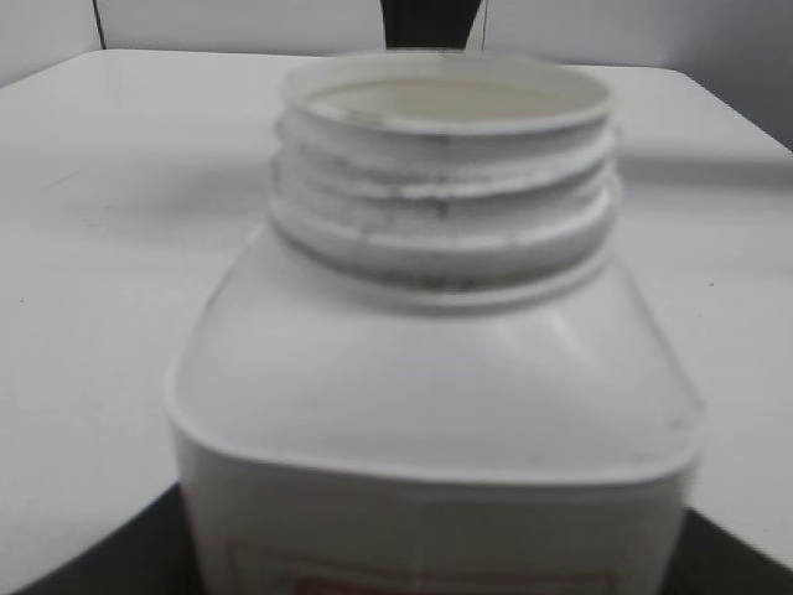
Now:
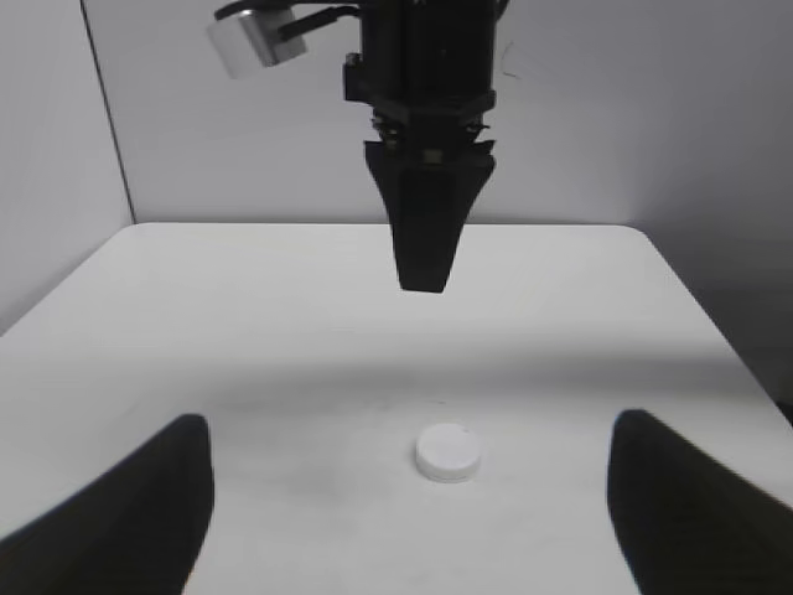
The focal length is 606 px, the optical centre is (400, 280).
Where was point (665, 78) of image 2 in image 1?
out of view
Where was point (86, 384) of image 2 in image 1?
out of view
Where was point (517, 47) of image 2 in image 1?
out of view
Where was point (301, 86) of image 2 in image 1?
out of view
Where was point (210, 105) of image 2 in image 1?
out of view
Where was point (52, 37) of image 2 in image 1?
out of view
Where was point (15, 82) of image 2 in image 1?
out of view
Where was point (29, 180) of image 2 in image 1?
out of view
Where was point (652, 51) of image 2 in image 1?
out of view
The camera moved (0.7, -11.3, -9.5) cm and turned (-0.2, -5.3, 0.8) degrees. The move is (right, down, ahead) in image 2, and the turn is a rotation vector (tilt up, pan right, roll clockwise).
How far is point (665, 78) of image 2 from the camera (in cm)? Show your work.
Match in image 1: out of view, so can't triangulate
Depth by eye ≈ 62.6 cm
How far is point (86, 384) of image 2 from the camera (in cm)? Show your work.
Match in image 1: out of view, so can't triangulate
Depth by eye ≈ 46.8 cm
